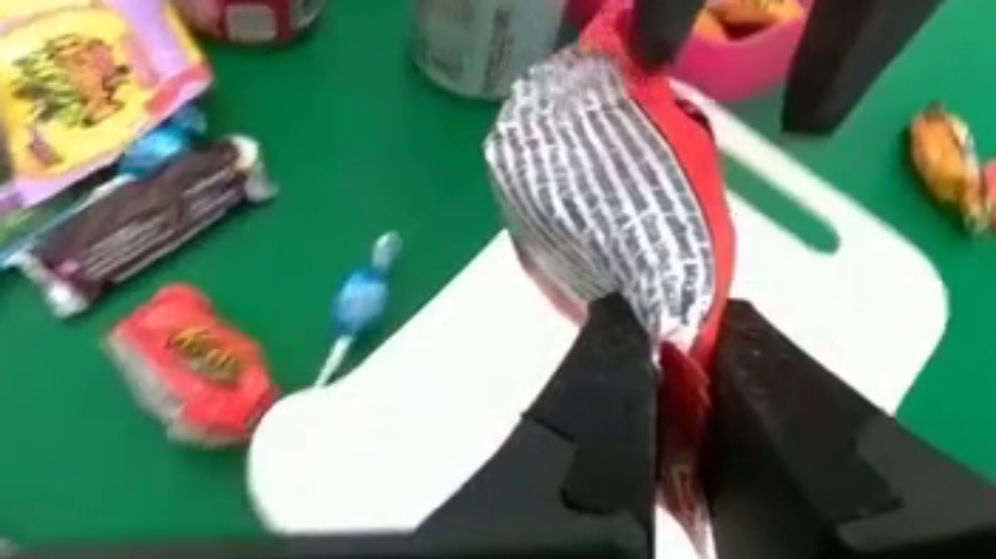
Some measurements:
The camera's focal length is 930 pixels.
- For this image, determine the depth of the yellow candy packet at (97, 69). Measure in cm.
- 36.4 cm
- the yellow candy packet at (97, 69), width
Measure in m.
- 0.078 m
